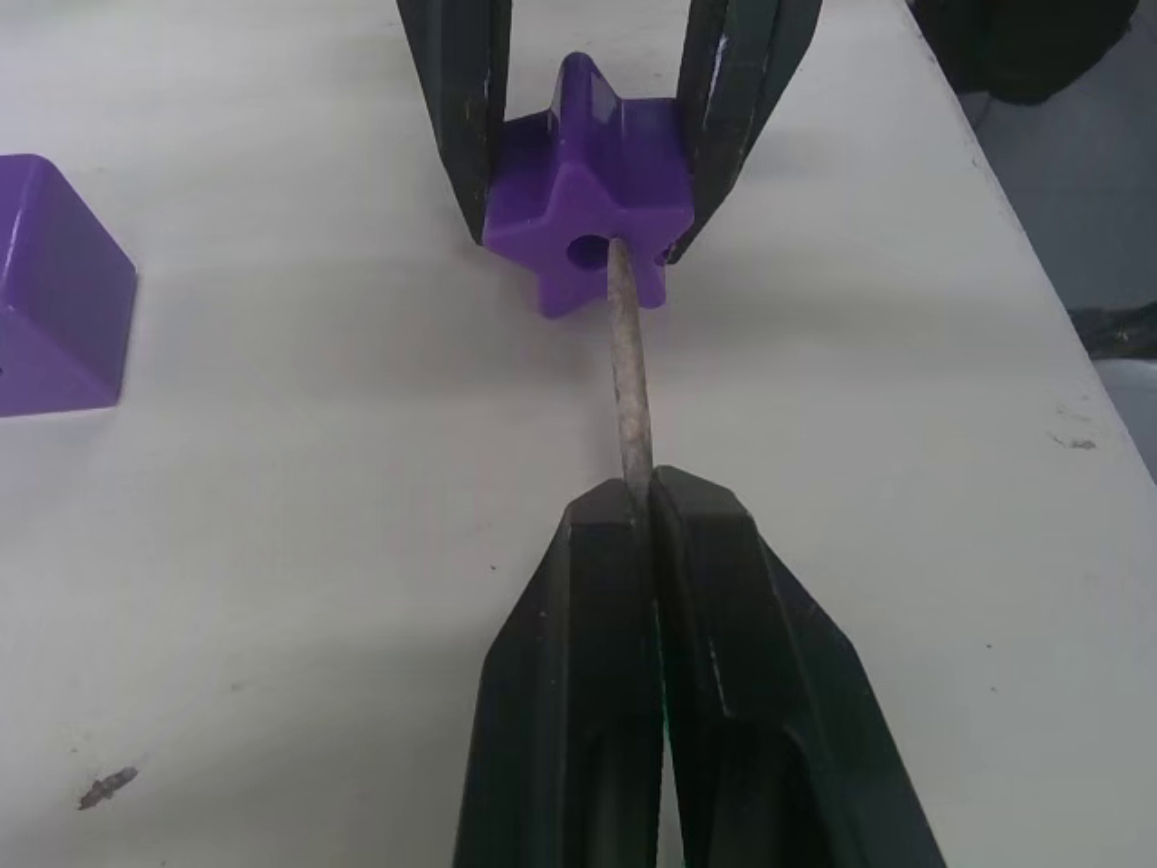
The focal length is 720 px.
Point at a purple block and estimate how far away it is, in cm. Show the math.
Pixel: (65, 275)
Endpoints: (67, 183), (67, 409)
Span in the image = 409 − 183 = 226 px
Real span ≈ 3.7 cm
Distance from the camera = focal length × real span / span in the image = 720 × 3.7 / 226 = 11.8 cm
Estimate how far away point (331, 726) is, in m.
0.099
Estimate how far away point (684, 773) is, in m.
0.067
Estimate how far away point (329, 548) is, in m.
0.110
